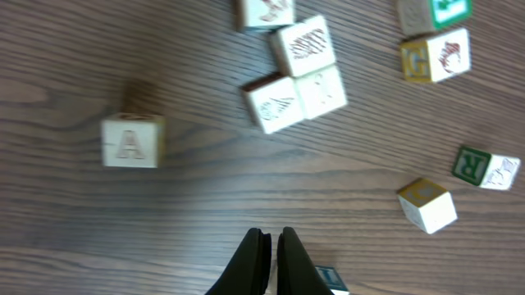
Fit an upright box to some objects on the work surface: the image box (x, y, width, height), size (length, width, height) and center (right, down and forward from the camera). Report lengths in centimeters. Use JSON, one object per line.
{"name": "white letter block", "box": [102, 113, 63, 55], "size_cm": [3.3, 3.2, 3.2], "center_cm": [-8.3, -0.7, 17.7]}
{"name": "yellow and white block", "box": [400, 28, 71, 55], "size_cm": [3.5, 3.0, 3.0], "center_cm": [12.8, -6.8, 19.9]}
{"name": "white letter block", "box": [398, 179, 59, 55], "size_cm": [3.5, 3.4, 3.0], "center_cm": [14.3, 5.1, 23.6]}

